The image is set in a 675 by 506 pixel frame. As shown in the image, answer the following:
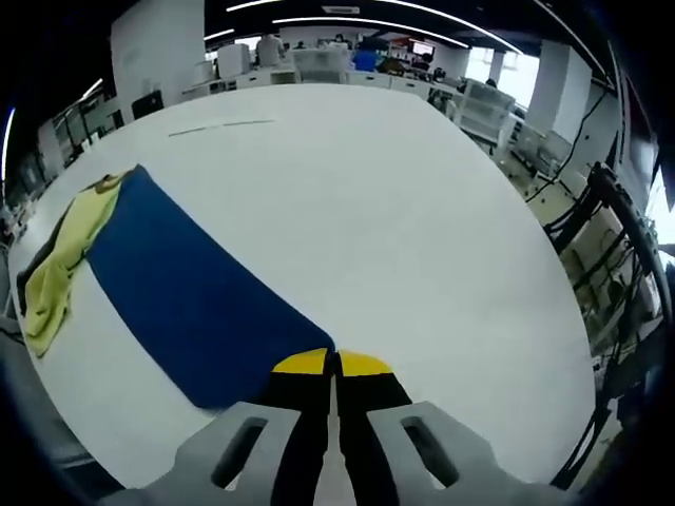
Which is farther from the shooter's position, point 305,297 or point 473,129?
point 473,129

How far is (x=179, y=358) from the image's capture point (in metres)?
0.106

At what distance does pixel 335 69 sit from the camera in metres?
1.226

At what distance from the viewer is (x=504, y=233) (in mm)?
191

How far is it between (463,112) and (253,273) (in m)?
2.098

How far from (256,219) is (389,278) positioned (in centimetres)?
12.2

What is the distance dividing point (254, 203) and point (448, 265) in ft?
0.593

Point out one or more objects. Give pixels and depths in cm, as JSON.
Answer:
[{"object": "white table", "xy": [401, 211], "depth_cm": 20.0}]

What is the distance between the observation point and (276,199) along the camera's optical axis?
0.205m

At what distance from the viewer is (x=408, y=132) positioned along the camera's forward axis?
35.6cm

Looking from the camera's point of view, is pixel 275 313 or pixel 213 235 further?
pixel 213 235

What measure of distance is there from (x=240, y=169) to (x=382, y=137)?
0.224 metres

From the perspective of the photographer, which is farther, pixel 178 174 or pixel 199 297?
pixel 178 174

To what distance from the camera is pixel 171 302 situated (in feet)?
0.424

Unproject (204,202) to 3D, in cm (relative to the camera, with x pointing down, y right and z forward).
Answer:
(-5.3, -13.7, 20.2)

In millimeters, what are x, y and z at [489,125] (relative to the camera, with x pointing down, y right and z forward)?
(-1133, 1378, 1377)

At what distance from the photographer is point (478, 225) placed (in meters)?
0.196

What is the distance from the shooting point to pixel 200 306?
5.16 inches
